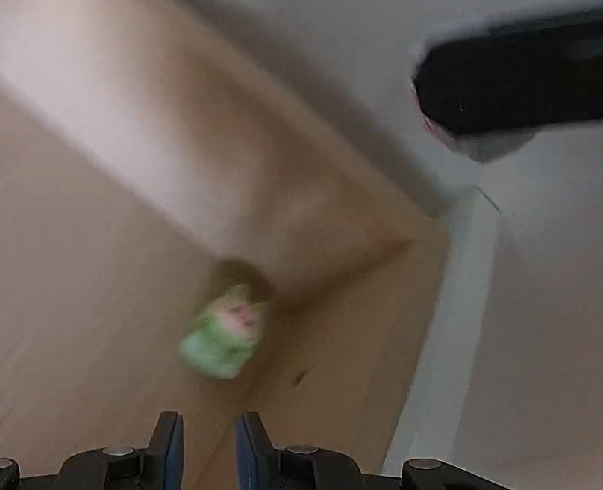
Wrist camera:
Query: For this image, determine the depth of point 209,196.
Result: That's 212 millimetres.
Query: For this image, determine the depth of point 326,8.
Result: That's 216 millimetres.
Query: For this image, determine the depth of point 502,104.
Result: That's 132 millimetres.
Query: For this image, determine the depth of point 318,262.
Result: That's 216 millimetres.
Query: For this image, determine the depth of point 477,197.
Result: That's 245 millimetres.
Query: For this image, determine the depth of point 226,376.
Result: That's 205 millimetres.
